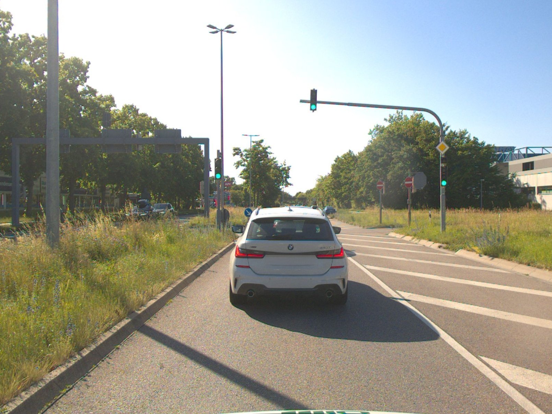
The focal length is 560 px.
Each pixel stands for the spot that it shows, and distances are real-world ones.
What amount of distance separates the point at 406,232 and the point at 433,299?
19.1 metres

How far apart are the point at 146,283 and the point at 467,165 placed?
2827 inches

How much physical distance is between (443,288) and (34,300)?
22.8 ft

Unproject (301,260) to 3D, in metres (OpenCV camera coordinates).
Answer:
(0.35, 0.71, 7.65)

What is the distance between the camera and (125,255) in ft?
40.1

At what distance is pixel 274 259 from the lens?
7.47 metres

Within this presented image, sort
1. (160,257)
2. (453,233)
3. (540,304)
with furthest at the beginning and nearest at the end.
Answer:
(453,233) → (160,257) → (540,304)

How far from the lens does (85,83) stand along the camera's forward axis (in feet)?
207

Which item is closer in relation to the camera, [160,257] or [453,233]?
[160,257]

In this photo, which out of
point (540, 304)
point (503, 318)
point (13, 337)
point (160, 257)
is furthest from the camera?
point (160, 257)

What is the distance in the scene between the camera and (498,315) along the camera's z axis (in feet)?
25.6

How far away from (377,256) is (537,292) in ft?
23.1

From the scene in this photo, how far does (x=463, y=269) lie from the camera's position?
13.4m

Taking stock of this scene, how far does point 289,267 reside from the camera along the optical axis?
7685 millimetres

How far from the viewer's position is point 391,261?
15191 millimetres

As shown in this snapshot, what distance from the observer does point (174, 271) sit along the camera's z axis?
1043 cm

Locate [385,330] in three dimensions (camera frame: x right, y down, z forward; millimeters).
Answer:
(1356, 1455, 6861)

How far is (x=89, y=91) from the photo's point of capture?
60969 mm

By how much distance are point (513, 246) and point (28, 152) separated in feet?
132

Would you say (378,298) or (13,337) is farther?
(378,298)

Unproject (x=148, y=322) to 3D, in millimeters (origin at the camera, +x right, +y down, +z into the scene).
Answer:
(-1641, 1420, 7256)

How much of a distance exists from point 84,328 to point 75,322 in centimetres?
13

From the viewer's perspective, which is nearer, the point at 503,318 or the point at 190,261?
the point at 503,318
